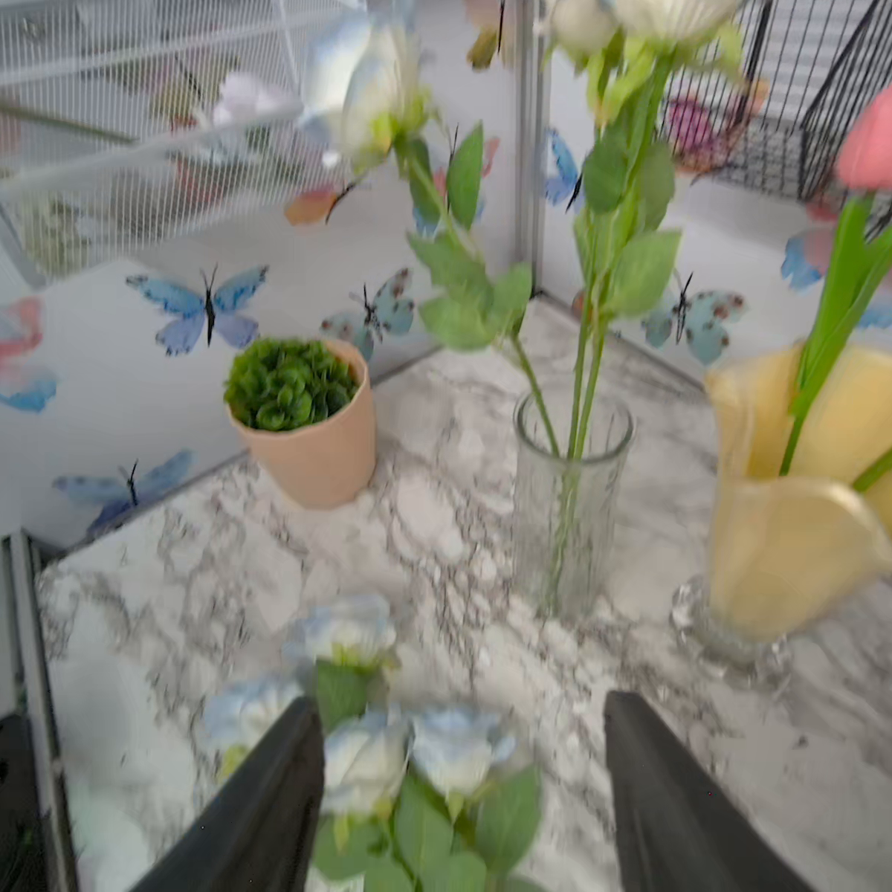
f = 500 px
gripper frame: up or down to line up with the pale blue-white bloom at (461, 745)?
down
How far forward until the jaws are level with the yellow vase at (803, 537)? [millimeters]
140 mm
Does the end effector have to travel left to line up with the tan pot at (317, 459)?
yes
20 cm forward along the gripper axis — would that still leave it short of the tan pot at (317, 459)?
yes
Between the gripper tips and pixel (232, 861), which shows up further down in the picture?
pixel (232, 861)
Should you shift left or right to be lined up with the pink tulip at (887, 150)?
right
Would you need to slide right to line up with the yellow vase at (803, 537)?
yes
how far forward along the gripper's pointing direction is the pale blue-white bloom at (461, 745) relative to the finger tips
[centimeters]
14.8 cm
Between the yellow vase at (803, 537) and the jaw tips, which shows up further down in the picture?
the jaw tips
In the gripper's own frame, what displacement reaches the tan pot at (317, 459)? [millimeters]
left by 127 mm, down by 129 mm and forward by 340 mm
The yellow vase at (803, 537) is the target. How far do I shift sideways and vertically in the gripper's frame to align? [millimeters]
right by 171 mm and down by 61 mm
